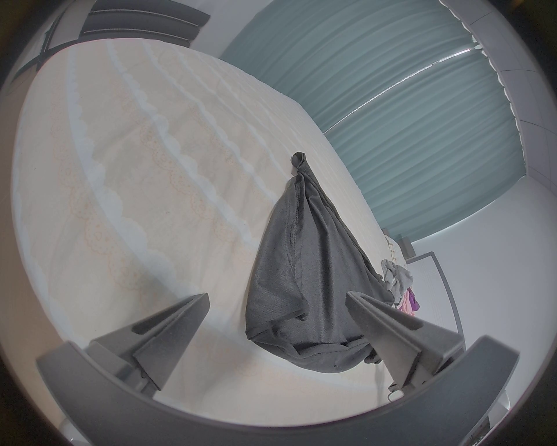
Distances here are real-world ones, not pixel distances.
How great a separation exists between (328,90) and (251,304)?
5.742 ft

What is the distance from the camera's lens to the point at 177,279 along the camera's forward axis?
86 mm

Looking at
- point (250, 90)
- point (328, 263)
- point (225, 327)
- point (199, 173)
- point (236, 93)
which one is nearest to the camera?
point (225, 327)

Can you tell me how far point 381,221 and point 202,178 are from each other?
6.499 ft

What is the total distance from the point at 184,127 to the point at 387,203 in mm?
1883

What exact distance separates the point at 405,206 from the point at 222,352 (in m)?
1.995

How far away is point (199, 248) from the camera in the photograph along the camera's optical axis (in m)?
0.106

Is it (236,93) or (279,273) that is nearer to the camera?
(279,273)

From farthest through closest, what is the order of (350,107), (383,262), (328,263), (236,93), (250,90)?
(350,107) → (383,262) → (250,90) → (236,93) → (328,263)

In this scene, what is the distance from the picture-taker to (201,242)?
10.9 cm

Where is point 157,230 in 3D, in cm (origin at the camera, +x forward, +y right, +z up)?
(8.7, -8.4, -0.6)

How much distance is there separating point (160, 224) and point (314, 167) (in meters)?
0.398

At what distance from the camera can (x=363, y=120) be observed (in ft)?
3.782

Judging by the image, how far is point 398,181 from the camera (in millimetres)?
1296

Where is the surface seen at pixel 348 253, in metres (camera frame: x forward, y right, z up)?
(0.311, 0.157, -0.067)

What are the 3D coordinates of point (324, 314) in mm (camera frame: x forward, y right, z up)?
(170, 59, -117)

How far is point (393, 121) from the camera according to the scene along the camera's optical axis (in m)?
1.030

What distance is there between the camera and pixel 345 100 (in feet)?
3.642

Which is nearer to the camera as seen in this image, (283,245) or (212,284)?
(212,284)

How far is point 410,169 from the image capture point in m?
1.174

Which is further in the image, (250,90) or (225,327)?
(250,90)

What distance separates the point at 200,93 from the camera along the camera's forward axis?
0.176 m

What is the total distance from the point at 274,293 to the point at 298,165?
0.252 metres
